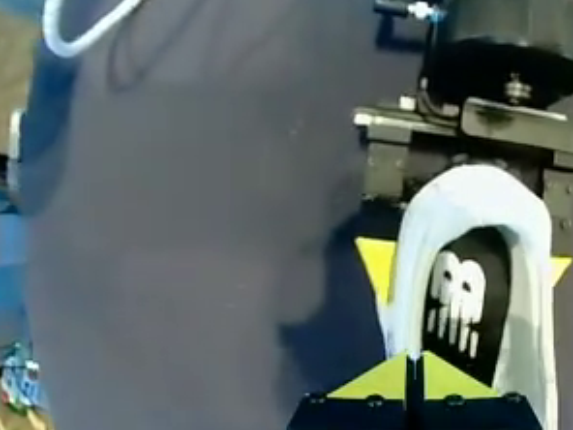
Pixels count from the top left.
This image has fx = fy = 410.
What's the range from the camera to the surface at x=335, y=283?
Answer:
255mm
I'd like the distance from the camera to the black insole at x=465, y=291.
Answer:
197mm
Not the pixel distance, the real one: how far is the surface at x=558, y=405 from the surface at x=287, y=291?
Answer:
206mm
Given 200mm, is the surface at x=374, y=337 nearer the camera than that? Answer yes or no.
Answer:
no
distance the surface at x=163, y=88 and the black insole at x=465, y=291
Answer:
252mm
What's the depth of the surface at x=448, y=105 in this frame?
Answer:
191mm
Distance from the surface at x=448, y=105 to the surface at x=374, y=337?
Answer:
150mm
